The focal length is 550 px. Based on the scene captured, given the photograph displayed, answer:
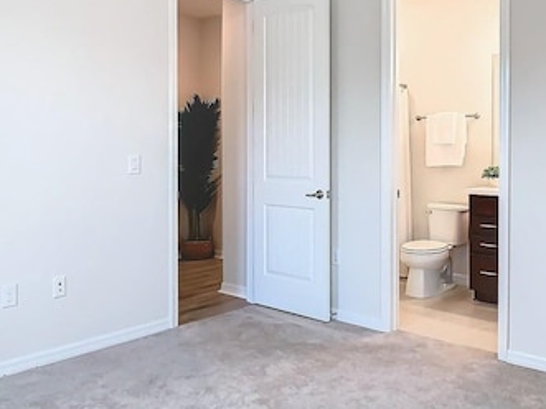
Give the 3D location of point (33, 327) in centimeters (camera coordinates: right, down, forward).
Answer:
(-130, 66, 318)

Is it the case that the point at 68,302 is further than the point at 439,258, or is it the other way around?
the point at 439,258

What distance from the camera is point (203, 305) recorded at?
4347 millimetres

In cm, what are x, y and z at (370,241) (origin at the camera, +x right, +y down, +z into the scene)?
(66, 24, 367)

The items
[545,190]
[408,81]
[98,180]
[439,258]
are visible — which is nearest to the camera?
[545,190]

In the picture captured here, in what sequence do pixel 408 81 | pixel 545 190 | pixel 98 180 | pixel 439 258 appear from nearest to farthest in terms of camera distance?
pixel 545 190 → pixel 98 180 → pixel 439 258 → pixel 408 81

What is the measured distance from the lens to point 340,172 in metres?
3.79

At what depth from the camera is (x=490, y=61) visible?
4571mm

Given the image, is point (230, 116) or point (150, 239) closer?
point (150, 239)

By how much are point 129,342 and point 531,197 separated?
2.55 meters

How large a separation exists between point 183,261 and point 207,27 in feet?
9.12

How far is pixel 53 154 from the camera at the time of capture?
3.19 meters

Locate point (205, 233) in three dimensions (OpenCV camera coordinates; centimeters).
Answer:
(-80, 33, 672)

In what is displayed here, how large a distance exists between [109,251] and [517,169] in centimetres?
246

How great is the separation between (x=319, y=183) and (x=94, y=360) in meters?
1.76

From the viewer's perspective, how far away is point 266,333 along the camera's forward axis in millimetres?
3626

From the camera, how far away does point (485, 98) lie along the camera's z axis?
182 inches

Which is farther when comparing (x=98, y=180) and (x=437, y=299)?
(x=437, y=299)

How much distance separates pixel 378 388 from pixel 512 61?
1.88 metres

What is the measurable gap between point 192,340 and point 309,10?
2.34 meters

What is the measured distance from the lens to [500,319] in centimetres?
304

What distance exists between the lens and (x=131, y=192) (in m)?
3.56

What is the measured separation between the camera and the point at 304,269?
13.1 feet
